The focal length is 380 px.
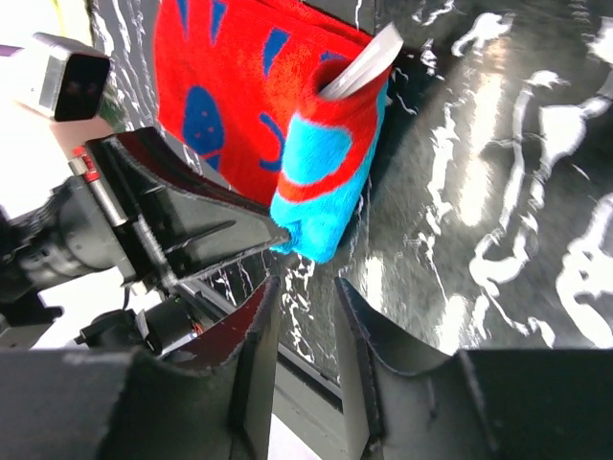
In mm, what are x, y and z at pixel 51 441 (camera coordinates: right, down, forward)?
(-20, 16, 29)

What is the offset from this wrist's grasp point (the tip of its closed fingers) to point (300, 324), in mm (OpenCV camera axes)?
(-8, 65, 204)

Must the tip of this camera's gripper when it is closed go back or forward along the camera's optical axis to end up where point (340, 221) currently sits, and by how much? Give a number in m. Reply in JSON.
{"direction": "forward", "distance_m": 0.078}

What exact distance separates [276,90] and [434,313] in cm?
16.4

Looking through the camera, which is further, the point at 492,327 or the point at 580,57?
the point at 492,327

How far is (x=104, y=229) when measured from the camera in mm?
222

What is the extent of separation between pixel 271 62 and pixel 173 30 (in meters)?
0.112

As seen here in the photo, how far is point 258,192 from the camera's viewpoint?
0.279m

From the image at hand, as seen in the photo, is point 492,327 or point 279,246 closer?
point 492,327

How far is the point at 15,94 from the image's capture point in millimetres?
209

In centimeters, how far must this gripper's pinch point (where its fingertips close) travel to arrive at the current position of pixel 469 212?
9.1

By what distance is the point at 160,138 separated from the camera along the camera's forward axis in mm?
256

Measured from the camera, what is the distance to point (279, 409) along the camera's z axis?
1.574 ft

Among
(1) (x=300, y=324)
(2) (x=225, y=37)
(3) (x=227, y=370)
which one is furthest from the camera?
(1) (x=300, y=324)

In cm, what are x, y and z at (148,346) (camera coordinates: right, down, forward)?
(-22.2, 15.4, 51.3)

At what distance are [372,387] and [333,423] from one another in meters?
0.365

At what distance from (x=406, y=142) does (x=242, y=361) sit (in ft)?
0.501

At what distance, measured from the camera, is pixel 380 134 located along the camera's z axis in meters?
0.201

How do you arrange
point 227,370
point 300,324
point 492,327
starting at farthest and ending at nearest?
point 300,324 > point 492,327 > point 227,370

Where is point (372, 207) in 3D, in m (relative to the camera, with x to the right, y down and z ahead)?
(0.037, -0.016, 0.227)

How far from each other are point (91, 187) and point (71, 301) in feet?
2.192

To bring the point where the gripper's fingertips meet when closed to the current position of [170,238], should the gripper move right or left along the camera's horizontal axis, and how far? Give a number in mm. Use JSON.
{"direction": "left", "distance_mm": 87}

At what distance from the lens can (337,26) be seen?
0.618 ft

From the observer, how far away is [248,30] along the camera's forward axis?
22.2 cm

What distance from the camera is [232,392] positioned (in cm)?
6.1

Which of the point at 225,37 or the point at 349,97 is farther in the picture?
the point at 225,37

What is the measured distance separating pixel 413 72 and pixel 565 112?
6.6cm
